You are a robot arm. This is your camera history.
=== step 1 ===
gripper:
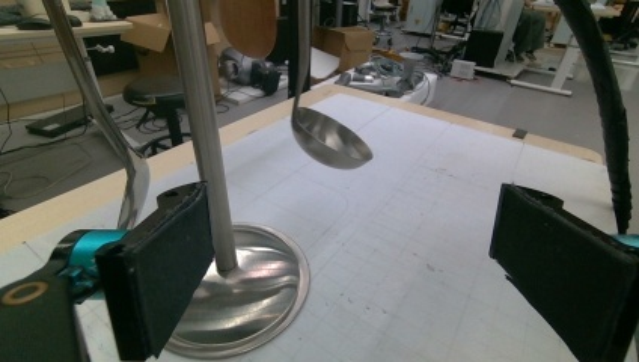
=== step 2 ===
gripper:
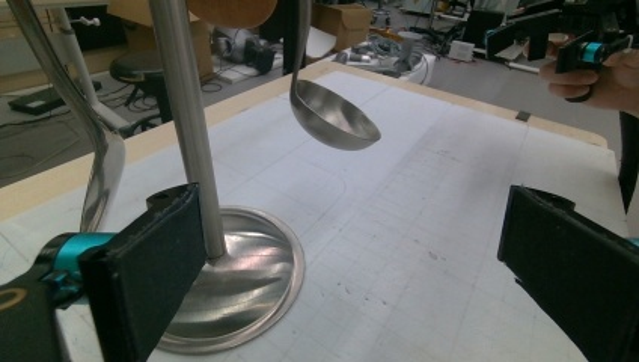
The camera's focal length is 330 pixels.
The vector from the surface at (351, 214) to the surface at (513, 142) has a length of 0.318 m.
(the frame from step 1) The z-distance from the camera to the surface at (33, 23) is 1.171 m.
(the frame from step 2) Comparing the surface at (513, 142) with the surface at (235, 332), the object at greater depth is the surface at (513, 142).
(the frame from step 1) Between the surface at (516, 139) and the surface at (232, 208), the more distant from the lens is the surface at (516, 139).
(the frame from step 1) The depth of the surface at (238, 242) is 0.331 m.
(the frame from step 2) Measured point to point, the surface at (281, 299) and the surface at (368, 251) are 0.094 m apart.
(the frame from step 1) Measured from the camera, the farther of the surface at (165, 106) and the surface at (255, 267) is the surface at (165, 106).
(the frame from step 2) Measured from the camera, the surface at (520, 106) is 2.297 m away.
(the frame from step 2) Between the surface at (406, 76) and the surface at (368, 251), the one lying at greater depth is the surface at (406, 76).
